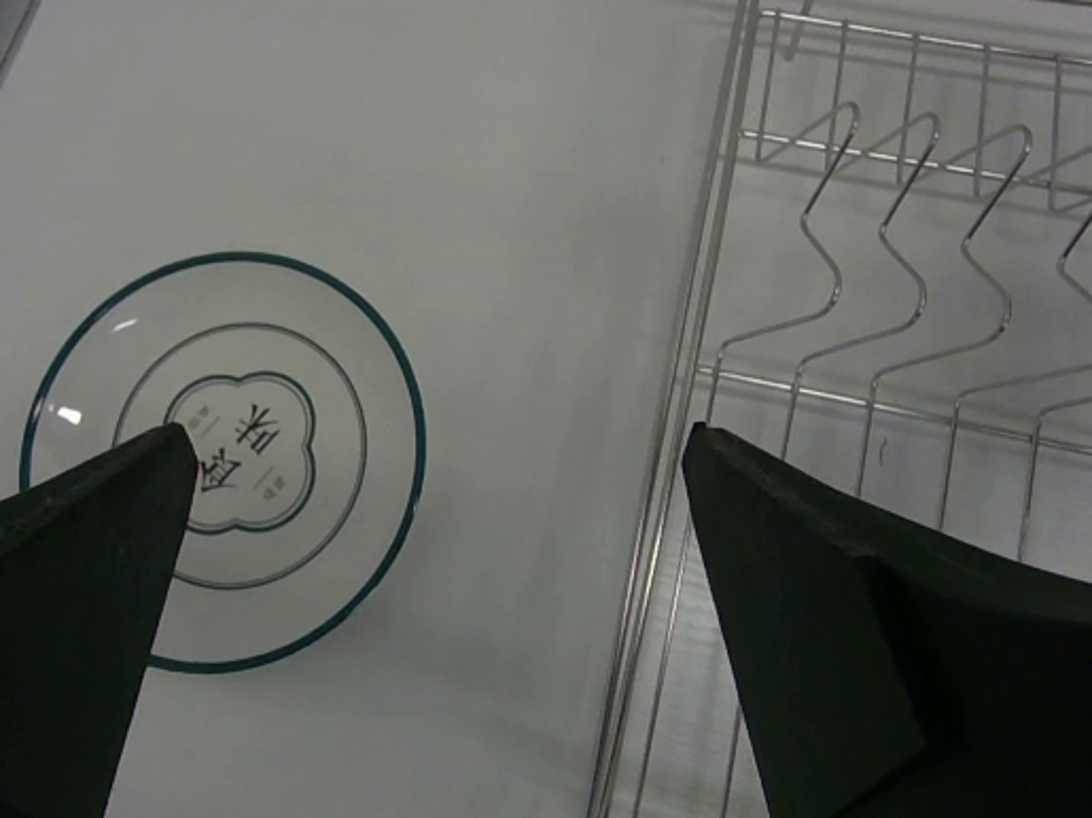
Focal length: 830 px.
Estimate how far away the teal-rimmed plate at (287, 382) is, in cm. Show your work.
Actual size ≈ 18.5 cm
Edges: (119, 290), (355, 606)
Size in the image = √((355 − 119)² + (606 − 290)²) = 394 px
Distance from the camera = focal length × actual size ÷ size in the image = 830 × 18.5 ÷ 394 = 39.0 cm
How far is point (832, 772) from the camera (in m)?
0.09
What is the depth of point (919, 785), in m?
0.07
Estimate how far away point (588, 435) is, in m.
0.36
